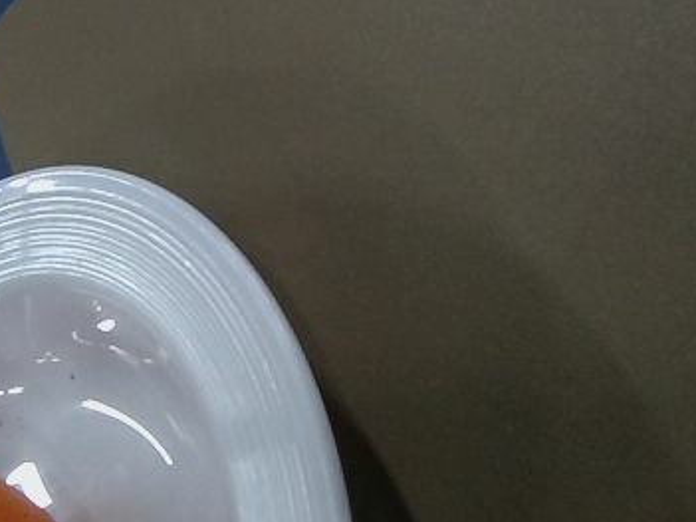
Question: Along the viewing direction, how far away is the point at (165, 324)?
Answer: 210 mm

Question: How far from the camera would you say the point at (671, 328) is?
Answer: 183 mm

Question: Along the viewing direction, how far away is the point at (284, 110)?
Answer: 250 mm

Question: Please compare the point at (580, 116) and the point at (54, 26) and say which is nearer to the camera.
Answer: The point at (580, 116)

Question: Tell me the distance between the camera and the point at (439, 431).
Answer: 203 mm

Question: Between the point at (284, 110) and the point at (671, 328), what's the distance?
Answer: 117 mm

